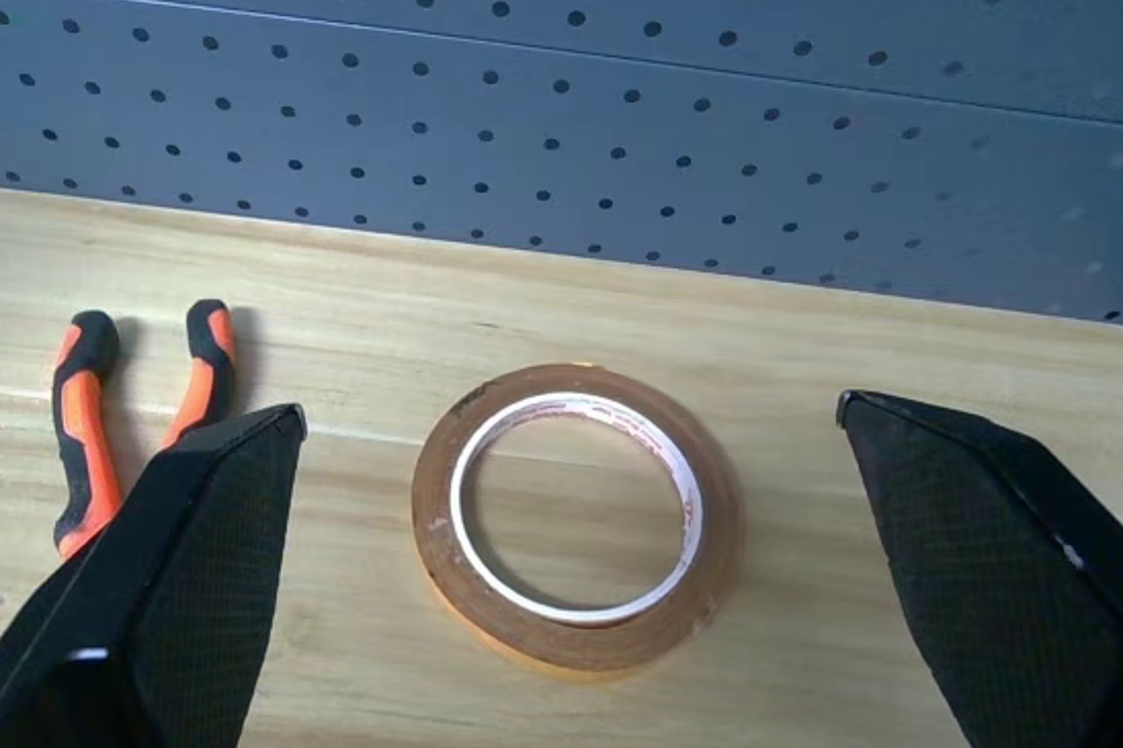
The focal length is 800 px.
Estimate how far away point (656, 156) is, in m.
0.317
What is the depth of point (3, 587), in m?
0.229
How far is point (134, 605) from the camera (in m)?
0.062
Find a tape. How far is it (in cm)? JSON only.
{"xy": [572, 642], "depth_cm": 23.0}
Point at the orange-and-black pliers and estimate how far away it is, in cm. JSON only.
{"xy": [91, 347], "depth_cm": 26.9}
